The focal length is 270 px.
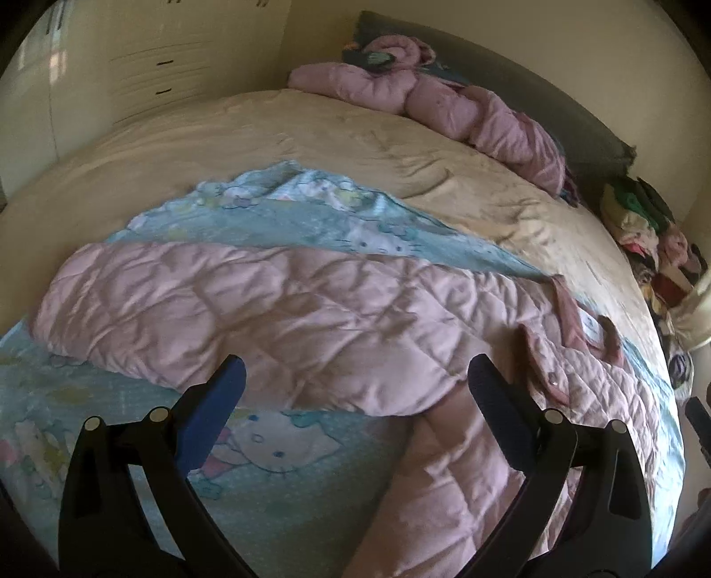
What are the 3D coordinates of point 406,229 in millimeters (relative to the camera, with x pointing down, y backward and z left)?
(-75, -366, -71)

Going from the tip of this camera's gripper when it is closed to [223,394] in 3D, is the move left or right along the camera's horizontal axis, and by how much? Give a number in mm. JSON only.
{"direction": "left", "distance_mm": 47}

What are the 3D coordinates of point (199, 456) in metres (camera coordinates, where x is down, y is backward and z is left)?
(0.053, -0.061, 0.048)

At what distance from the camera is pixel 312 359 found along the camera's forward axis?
0.187 metres

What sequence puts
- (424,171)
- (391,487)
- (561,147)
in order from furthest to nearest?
(561,147)
(424,171)
(391,487)

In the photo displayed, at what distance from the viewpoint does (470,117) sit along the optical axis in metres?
0.942

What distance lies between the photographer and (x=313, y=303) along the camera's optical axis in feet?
0.750

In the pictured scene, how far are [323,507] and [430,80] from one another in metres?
1.414

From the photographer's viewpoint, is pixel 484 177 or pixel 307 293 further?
pixel 484 177

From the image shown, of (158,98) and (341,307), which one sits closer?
(341,307)

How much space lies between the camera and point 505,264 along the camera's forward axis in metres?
0.383

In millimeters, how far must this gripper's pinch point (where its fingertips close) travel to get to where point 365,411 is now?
65

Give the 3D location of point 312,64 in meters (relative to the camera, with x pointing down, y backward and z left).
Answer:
(-1.033, -0.976, 0.200)

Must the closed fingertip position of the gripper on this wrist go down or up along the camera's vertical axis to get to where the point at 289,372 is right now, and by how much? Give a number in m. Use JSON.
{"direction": "down", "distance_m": 0.027}

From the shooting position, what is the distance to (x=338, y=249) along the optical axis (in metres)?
0.342

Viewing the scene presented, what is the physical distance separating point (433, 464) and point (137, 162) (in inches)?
26.29

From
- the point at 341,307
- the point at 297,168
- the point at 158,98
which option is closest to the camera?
the point at 341,307

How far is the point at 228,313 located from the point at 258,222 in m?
0.164

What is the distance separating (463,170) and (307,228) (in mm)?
618

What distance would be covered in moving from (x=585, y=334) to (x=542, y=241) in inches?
12.27

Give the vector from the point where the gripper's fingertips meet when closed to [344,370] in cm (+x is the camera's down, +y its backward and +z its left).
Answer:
(2.5, -5.2, 0.7)

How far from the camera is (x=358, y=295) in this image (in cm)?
24.4

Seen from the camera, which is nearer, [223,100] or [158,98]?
[223,100]

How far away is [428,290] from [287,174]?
32.4cm

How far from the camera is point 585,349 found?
0.949ft

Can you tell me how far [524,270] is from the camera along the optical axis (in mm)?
387

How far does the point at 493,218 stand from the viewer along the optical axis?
558mm
